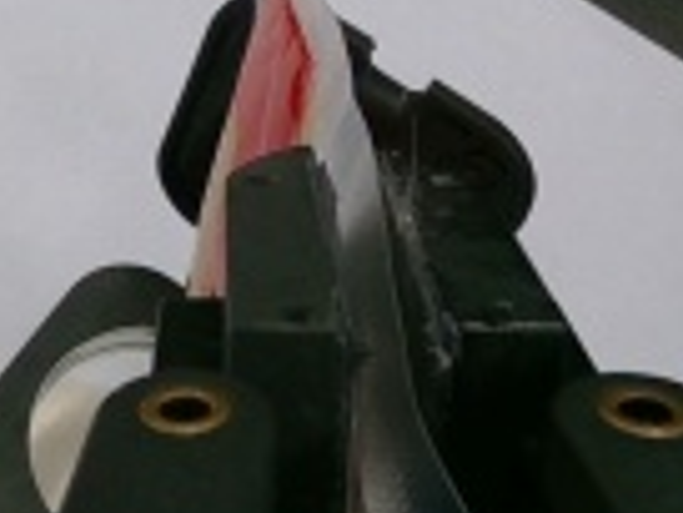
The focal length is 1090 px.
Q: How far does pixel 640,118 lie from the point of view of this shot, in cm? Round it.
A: 46
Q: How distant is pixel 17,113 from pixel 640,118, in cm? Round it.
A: 25
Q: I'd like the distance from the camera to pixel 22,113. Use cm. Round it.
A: 36
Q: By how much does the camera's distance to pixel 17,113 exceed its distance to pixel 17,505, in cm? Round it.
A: 14
